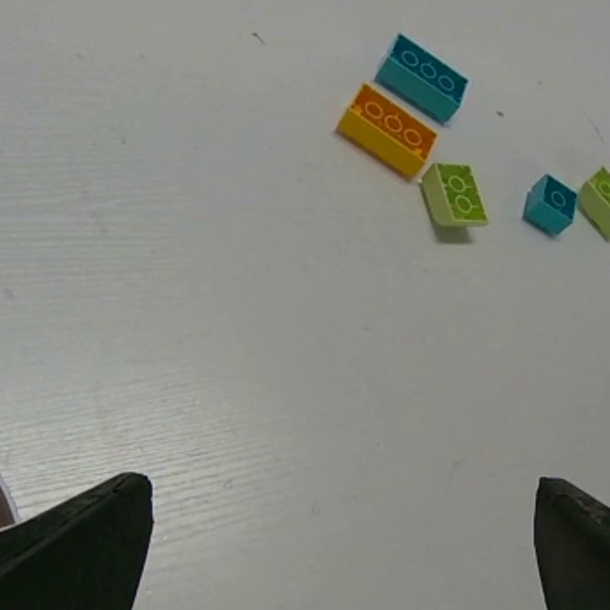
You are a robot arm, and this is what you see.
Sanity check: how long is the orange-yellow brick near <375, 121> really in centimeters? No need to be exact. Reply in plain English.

Probably 6 cm.

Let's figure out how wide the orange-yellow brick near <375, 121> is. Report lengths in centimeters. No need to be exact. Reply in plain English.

Somewhere near 4 cm.

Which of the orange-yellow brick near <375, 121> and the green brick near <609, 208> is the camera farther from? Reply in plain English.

I think the green brick.

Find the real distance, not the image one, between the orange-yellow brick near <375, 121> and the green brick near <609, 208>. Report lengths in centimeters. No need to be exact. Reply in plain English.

21 cm

